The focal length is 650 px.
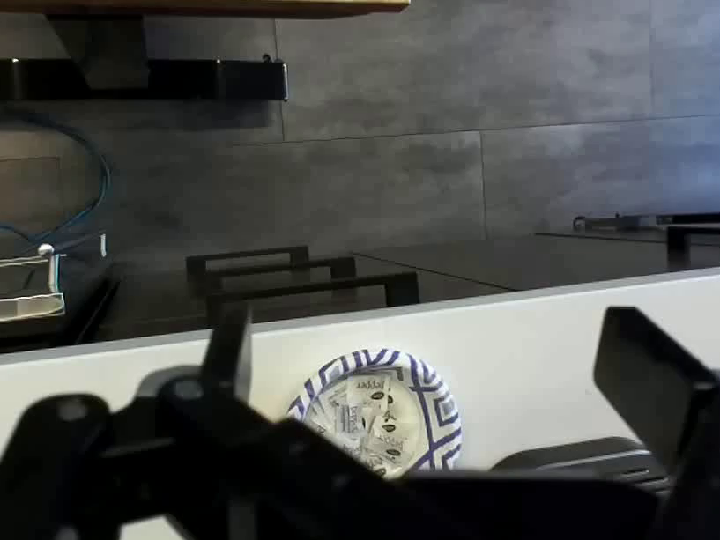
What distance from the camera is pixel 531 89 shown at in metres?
1.517

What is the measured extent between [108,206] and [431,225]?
694 millimetres

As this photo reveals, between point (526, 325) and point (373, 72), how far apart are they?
0.951 meters

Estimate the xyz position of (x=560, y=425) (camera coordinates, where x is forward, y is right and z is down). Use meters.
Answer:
(0.604, 0.178, 0.140)

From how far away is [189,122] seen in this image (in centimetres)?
129.1

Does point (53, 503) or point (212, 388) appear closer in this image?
point (53, 503)

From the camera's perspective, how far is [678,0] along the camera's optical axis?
1615mm

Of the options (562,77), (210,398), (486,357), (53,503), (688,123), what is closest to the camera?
(53,503)

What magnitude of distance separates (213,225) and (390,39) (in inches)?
21.90

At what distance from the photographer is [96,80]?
3.779ft

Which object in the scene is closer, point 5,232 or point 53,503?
point 53,503

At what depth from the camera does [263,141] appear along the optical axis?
1339mm

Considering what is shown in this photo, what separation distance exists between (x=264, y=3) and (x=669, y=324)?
19.46 inches

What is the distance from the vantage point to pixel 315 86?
53.73 inches

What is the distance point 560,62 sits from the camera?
1.534 m

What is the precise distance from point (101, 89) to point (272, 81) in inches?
13.16

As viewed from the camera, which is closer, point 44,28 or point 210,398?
point 210,398

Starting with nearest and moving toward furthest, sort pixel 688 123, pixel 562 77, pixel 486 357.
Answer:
1. pixel 486 357
2. pixel 562 77
3. pixel 688 123

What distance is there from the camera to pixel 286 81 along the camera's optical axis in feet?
4.411

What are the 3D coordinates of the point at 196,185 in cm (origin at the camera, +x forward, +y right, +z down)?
(130.3, -33.6, -17.4)

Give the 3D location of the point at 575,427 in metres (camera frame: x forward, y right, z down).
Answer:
(0.609, 0.194, 0.143)

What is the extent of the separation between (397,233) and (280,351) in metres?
0.942

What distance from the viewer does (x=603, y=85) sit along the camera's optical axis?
1571 millimetres
